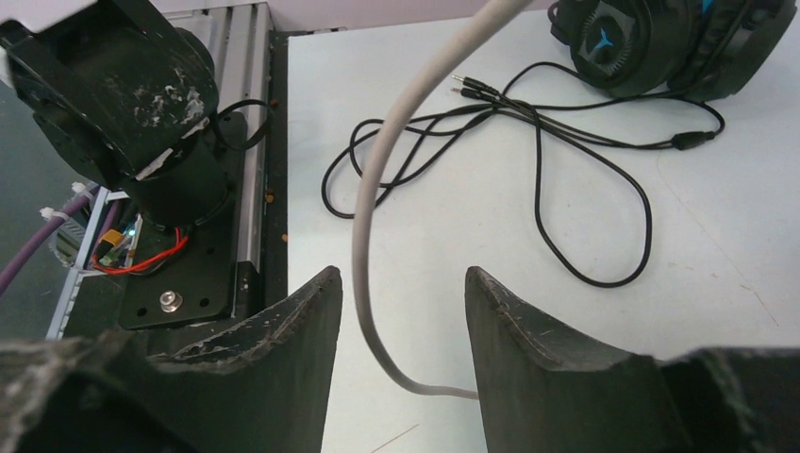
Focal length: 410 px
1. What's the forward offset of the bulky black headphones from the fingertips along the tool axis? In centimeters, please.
23.3 cm.
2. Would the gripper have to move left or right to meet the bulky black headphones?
Right.
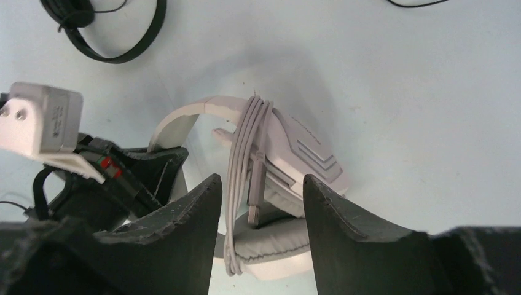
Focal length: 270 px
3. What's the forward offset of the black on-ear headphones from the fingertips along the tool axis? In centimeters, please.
30.9 cm.
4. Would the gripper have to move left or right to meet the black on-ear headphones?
Left.
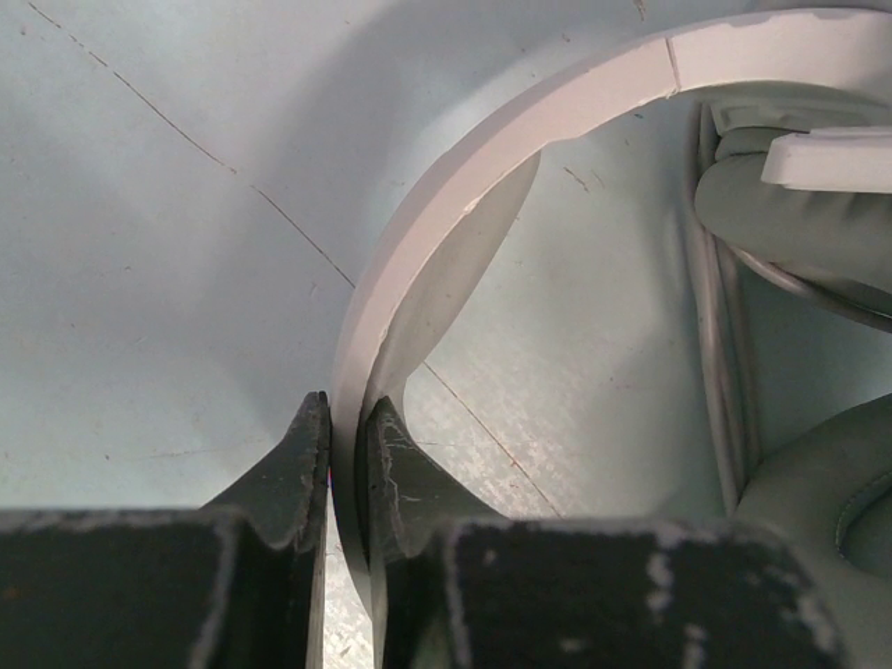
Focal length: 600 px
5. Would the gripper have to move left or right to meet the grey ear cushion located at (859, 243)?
Right.
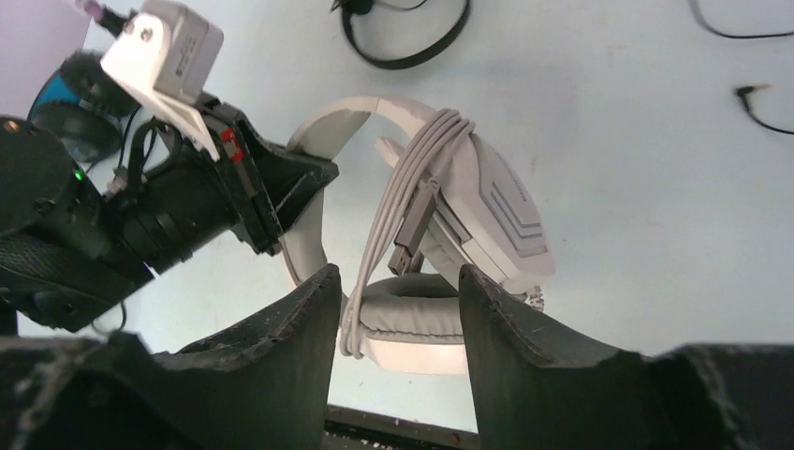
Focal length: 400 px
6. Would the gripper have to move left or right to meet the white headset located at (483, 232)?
Right.
